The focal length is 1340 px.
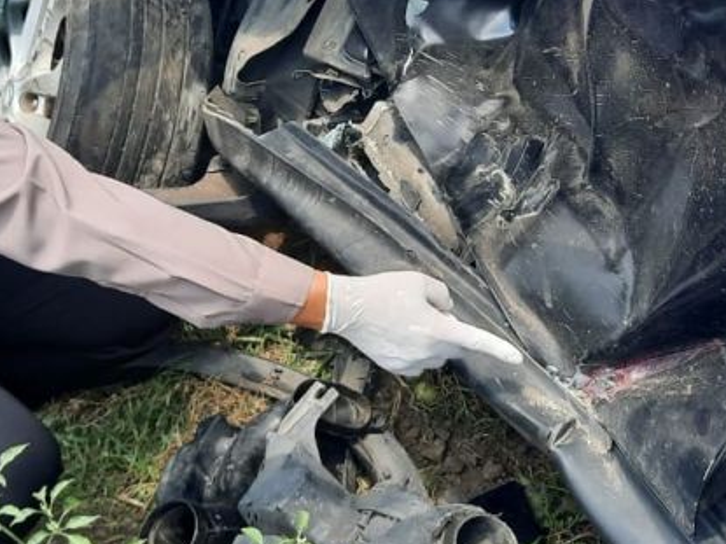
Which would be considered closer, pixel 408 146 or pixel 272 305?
pixel 272 305

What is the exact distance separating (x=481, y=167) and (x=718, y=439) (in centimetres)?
69

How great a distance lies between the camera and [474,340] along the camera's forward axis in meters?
2.13

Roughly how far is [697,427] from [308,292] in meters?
0.61

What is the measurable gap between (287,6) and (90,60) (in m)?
0.44

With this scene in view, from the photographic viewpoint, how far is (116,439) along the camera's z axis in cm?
274

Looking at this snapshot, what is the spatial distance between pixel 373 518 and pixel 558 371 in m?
0.38

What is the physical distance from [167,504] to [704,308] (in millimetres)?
953

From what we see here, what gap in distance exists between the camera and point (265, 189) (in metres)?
2.75

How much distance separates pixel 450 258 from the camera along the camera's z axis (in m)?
2.39

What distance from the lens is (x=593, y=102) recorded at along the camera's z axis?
2216 mm

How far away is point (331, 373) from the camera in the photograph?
9.11ft

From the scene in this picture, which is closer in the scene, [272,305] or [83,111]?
[272,305]

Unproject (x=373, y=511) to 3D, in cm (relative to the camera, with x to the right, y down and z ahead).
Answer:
(2, 39, 224)

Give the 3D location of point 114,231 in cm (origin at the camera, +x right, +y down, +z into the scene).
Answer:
(-38, -6, 206)

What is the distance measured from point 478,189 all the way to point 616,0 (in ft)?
1.45

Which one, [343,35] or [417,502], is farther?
[343,35]

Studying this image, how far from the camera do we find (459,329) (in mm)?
2126

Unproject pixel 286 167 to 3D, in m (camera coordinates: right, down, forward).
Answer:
(-0.15, -0.21, 2.66)

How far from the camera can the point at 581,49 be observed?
224 cm

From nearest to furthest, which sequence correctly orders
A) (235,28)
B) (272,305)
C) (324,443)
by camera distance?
(272,305)
(324,443)
(235,28)

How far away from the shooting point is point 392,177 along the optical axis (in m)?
2.55

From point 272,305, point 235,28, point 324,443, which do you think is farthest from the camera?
point 235,28
